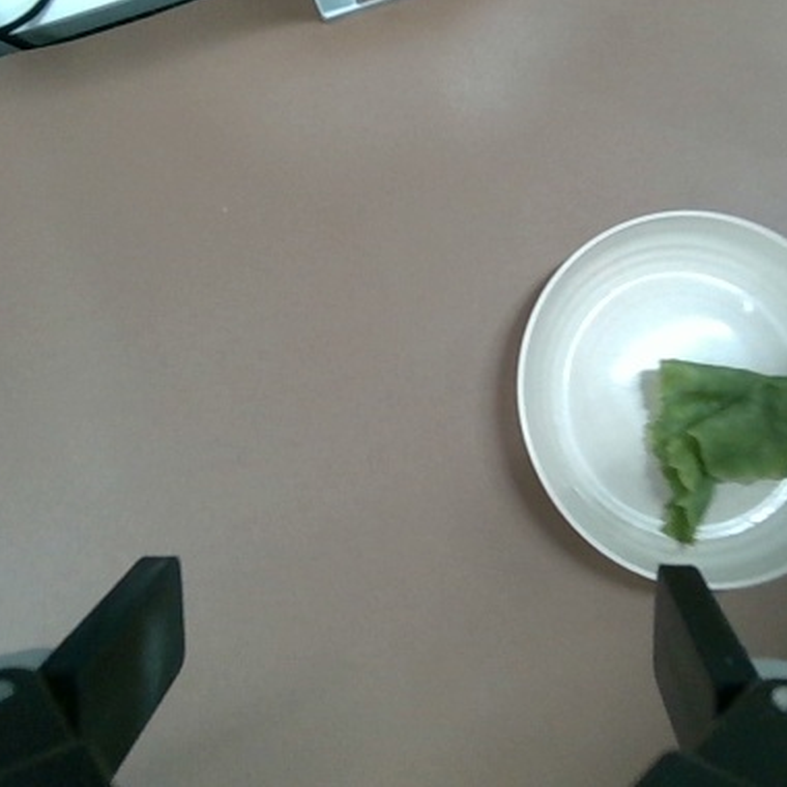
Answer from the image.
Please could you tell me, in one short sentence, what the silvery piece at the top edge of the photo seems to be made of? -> It seems to be made of metal.
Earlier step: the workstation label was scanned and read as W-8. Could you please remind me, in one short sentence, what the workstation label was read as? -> The workstation label was read as W-8.
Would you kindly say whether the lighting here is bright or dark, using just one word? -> Bright
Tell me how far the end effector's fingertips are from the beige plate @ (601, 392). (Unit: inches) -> From the fingertips, the distance to the beige plate @ (601, 392) comes to 11.2 inches.
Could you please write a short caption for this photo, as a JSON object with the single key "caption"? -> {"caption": "A green lettuce leaf on a pale round plate, seen between two black gripper fingers"}
